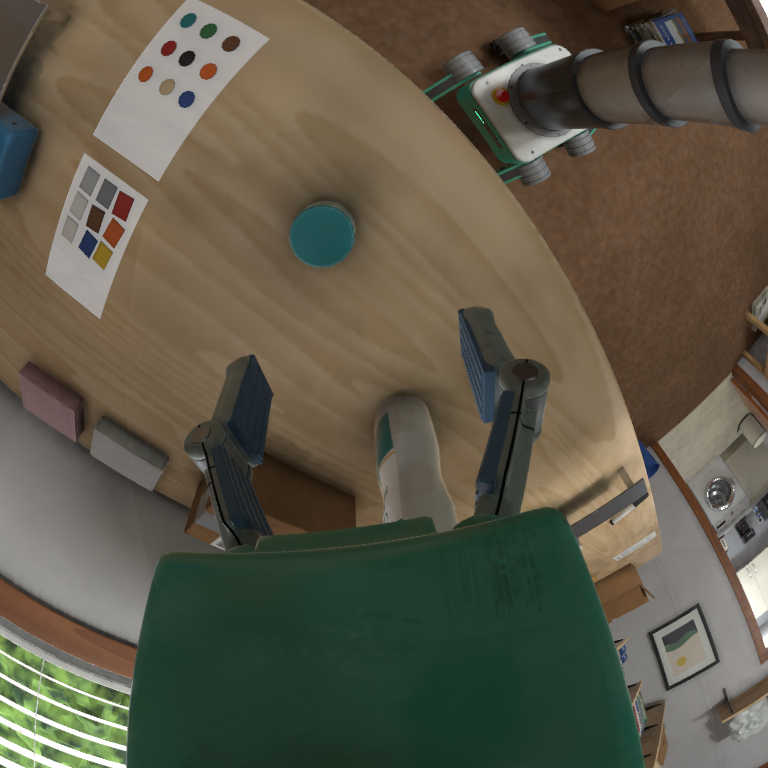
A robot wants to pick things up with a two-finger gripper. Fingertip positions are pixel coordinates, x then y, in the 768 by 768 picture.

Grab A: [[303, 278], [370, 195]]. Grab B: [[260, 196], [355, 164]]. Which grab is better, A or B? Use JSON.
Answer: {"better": "A", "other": "misses"}

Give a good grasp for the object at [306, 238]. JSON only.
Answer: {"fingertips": [[285, 213], [364, 246]]}

